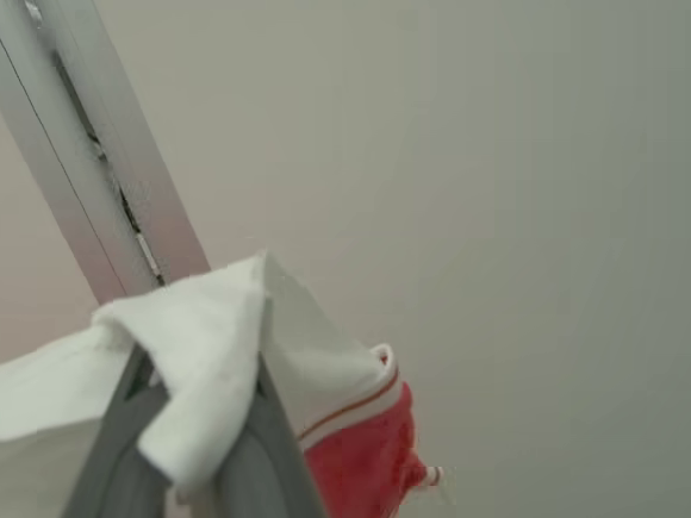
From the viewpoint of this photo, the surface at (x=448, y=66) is 32 cm away.
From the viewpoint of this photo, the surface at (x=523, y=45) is 32 cm away.
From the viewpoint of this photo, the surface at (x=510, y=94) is 33 cm away.
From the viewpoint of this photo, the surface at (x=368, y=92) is 32 cm away.
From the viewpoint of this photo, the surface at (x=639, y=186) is 34 cm away.
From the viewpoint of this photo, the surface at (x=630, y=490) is 40 cm away.
